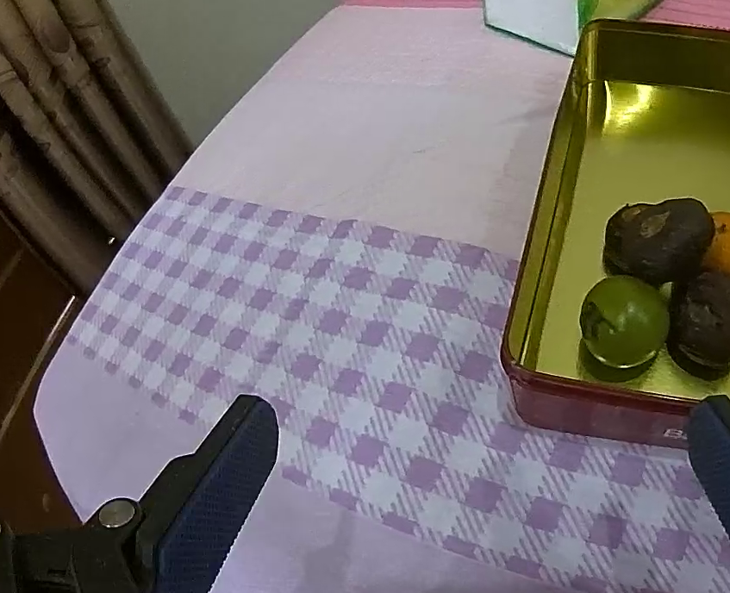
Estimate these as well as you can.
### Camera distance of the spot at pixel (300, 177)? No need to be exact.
0.33 m.

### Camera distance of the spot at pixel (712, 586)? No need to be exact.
0.14 m.

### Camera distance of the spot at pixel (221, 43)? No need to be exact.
0.82 m.

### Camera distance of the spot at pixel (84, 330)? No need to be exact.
0.33 m.

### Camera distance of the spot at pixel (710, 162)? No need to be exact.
0.24 m.

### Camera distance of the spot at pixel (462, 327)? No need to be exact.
0.24 m.

